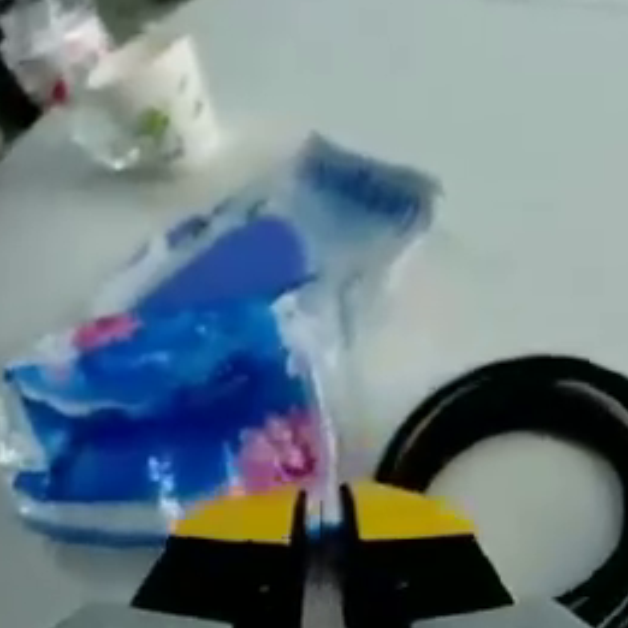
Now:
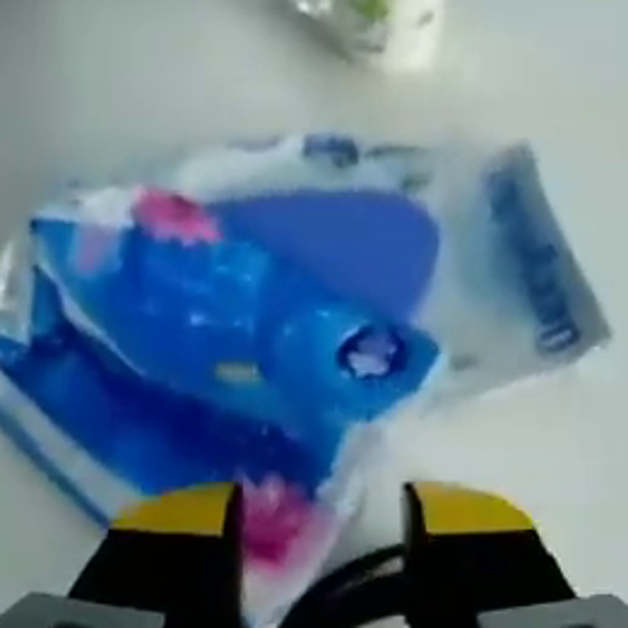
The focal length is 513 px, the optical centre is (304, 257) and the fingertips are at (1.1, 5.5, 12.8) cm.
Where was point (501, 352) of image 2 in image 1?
[373, 256]
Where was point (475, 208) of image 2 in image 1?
[301, 192]
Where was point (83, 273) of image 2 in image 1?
[60, 385]
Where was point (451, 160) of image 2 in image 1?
[270, 179]
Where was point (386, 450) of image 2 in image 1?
[344, 371]
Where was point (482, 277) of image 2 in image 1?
[333, 225]
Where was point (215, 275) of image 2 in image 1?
[157, 343]
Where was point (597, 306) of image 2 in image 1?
[417, 173]
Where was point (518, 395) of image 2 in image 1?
[405, 272]
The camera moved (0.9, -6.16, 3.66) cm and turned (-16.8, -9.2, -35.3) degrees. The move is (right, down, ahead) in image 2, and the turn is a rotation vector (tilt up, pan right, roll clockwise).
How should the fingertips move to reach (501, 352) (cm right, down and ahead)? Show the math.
Same point in image 1: (373, 256)
Lens distortion: significant, but it mostly cancels in the depth
Without the rotation = (373, 256) rotated by (16.8, 9.2, 35.3) degrees = (492, 178)
Disparity in y = 178 − 352 = -174 px
Pixels from centre = 178 − 257 = -79 px
Depth = (focal length × move down − pixels from centre × move ahead) / disparity = (513 × (-6.16) − (-79) × 3.66) / (-174) = (-3160.08 − (-289.14)) / (-174) = -2870.94 / (-174) = 16.5 cm
Right of the camera ≈ 6.8 cm
Down from the camera ≈ 3.3 cm
Offset = (right, down, depth) − fingertips = (6.8, 3.3, 16.5) − (1.1, 5.5, 12.8) = (5.7, -2.2, 3.7) cm
Between the fingers? no
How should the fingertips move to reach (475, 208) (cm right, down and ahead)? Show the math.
Same point in image 1: (301, 192)
Lens distortion: small
Without the rotation = (301, 192) rotated by (16.8, 9.2, 35.3) degrees = (473, 74)
Disparity in y = 74 − 208 = -134 px
Pixels from centre = 74 − 257 = -183 px
Depth = (focal length × move down − pixels from centre × move ahead) / disparity = (513 × (-6.16) − (-183) × 3.66) / (-134) = (-3160.08 − (-669.78)) / (-134) = -2490.3 / (-134) = 18.6 cm
Right of the camera ≈ 6.5 cm
Down from the camera ≈ -1.9 cm
Offset = (right, down, depth) − fingertips = (6.5, -1.9, 18.6) − (1.1, 5.5, 12.8) = (5.4, -7.4, 5.8) cm
Between the fingers? no
